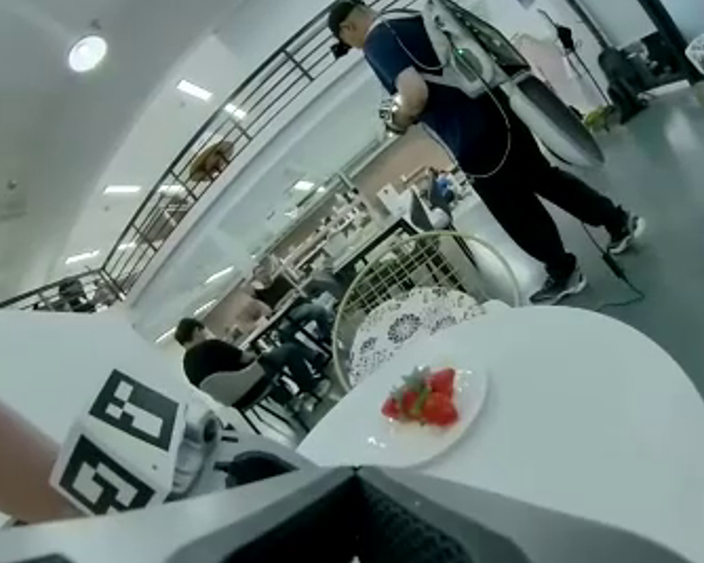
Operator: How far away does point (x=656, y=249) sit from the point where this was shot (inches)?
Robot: 50.1 inches.
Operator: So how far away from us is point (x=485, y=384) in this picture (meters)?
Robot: 0.279 meters.
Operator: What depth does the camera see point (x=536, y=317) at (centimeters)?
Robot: 31.4 centimeters.
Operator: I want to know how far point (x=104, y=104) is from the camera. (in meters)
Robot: 4.049 meters.
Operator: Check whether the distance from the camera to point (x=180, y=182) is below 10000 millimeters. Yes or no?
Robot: Yes.
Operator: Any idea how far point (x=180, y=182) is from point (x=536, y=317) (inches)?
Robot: 229.8 inches.
